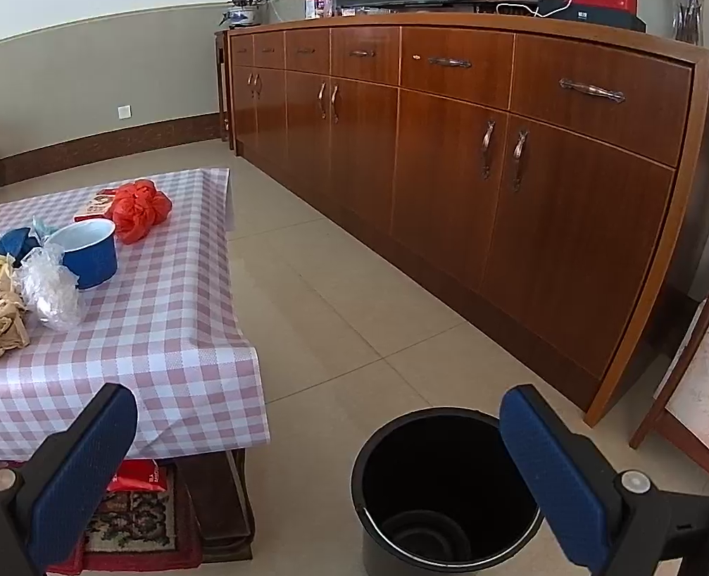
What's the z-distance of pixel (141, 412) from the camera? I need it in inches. Depth: 13.6 inches.
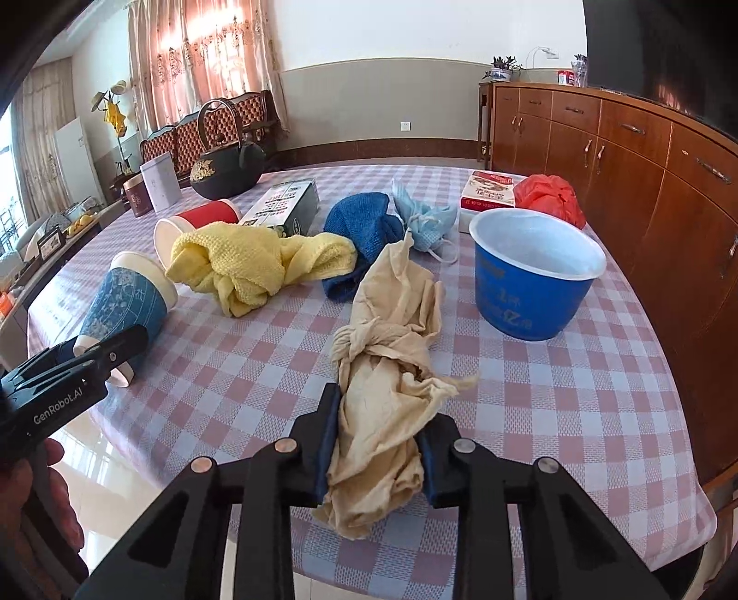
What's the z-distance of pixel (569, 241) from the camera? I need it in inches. Depth: 5.7 inches.
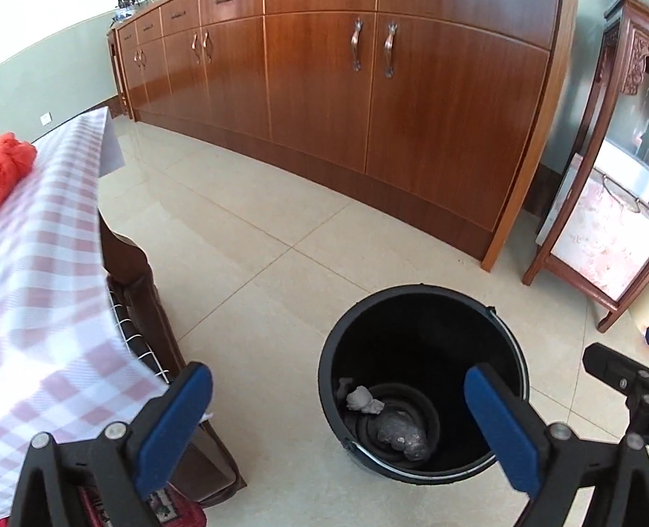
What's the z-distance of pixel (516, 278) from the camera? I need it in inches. Depth: 28.2 inches.
